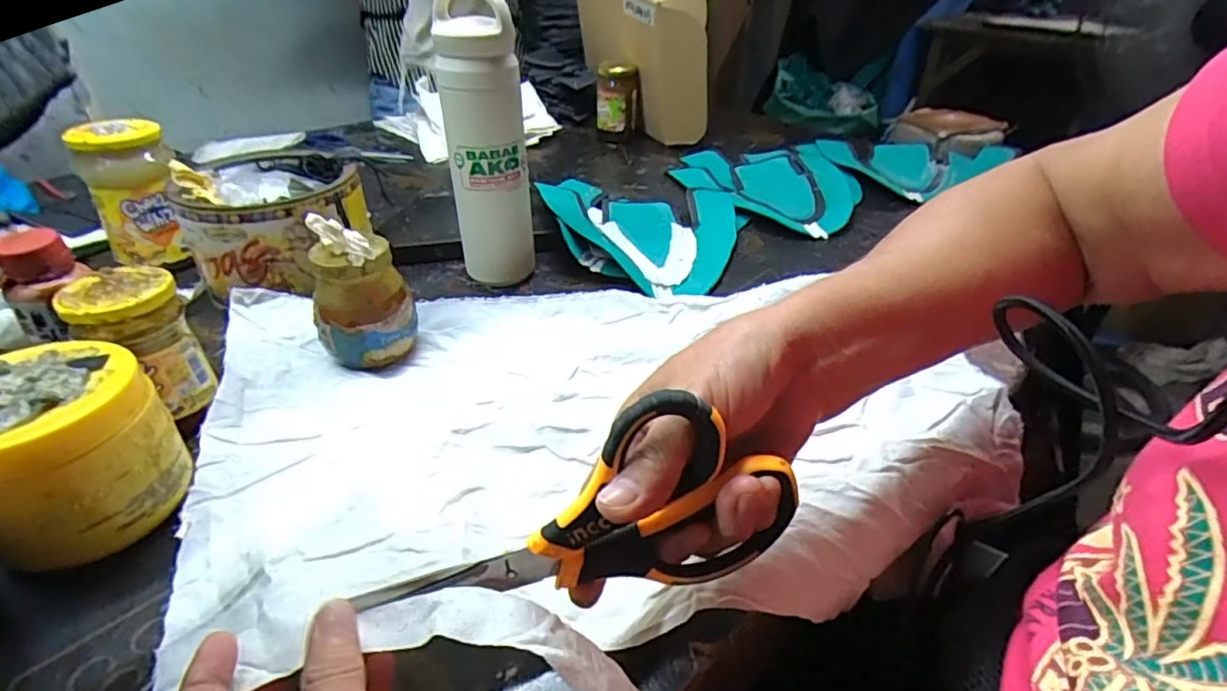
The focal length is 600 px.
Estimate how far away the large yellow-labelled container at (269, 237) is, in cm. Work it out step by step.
Edge pixels: (179, 229), (374, 229)
Real size ≈ 18.3 cm
Size in the image = 374 − 179 = 195 px
Depth = focal length × real size ÷ size in the image = 600 × 18.3 ÷ 195 = 56.3 cm
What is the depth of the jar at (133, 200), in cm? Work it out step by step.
Edge pixels: (106, 118), (161, 266)
Real size ≈ 15.2 cm
Size in the image = √((161 − 106)² + (266 − 118)²) = 158 px
Depth = focal length × real size ÷ size in the image = 600 × 15.2 ÷ 158 = 57.7 cm
